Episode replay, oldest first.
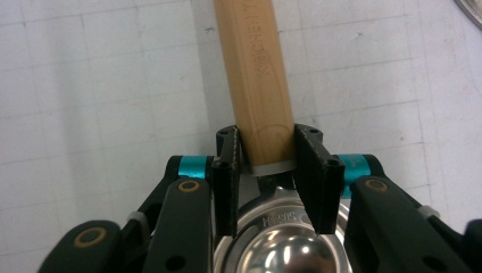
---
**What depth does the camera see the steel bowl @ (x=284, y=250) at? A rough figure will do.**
approximately 9 cm

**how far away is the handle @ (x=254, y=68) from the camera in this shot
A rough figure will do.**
approximately 8 cm

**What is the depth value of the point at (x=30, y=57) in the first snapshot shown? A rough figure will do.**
approximately 11 cm

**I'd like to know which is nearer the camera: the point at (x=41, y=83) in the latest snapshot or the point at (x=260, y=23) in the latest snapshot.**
the point at (x=260, y=23) in the latest snapshot

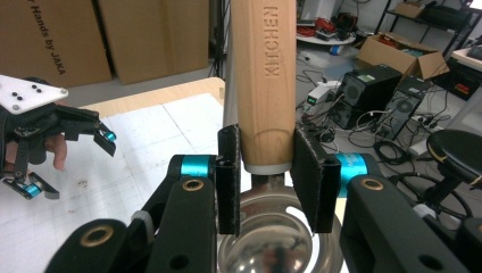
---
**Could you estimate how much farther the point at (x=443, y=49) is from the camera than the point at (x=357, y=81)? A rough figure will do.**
approximately 101 cm

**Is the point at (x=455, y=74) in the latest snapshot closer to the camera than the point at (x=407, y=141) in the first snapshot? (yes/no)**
no

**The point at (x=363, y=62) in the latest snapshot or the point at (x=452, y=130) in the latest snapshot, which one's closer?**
the point at (x=452, y=130) in the latest snapshot

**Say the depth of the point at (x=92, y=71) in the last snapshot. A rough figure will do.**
approximately 177 cm

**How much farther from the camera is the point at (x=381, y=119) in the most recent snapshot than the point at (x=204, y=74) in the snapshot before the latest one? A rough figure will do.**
151 cm

